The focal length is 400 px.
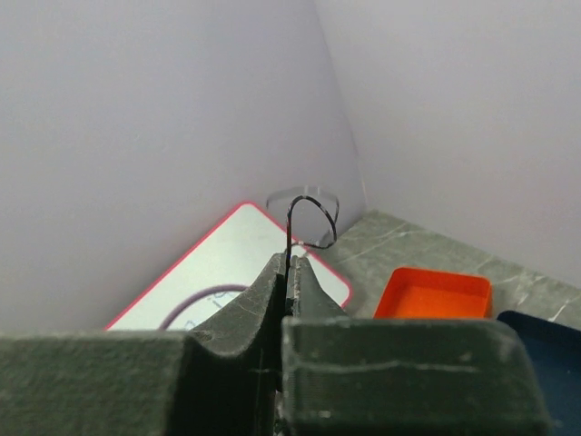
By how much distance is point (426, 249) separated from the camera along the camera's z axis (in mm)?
880

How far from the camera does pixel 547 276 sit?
0.718 meters

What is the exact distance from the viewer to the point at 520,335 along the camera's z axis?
2.105 feet

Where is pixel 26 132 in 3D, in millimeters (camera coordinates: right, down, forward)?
(-386, -126, 588)

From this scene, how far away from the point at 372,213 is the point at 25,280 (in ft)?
2.517

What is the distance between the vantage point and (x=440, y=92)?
69.3 cm

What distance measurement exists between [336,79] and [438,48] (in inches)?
11.40

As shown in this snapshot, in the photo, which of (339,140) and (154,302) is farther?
(339,140)

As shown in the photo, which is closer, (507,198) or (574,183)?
(574,183)

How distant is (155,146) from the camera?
0.702 meters

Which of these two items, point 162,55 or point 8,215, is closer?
point 8,215

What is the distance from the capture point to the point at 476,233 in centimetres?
81.3

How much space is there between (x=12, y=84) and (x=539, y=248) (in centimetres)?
89.5

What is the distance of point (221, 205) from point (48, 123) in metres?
0.334

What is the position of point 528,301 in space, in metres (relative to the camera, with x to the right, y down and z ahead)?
(0.433, 0.151, 0.693)

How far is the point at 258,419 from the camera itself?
64mm

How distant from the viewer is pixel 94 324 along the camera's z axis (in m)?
0.736
